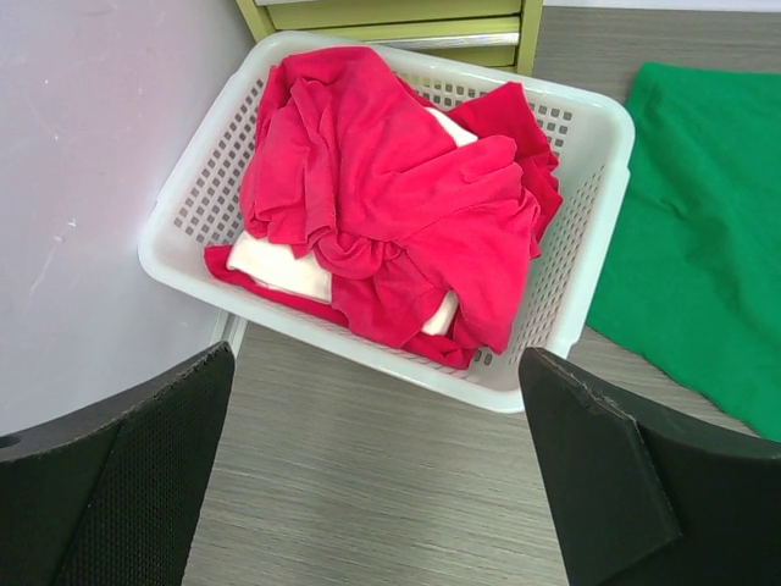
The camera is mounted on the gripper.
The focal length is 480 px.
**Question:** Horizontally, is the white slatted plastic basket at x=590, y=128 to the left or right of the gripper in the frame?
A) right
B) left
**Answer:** A

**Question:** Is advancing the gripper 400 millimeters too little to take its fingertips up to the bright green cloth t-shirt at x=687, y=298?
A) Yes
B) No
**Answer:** B

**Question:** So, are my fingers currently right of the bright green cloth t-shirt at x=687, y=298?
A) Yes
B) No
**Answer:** B

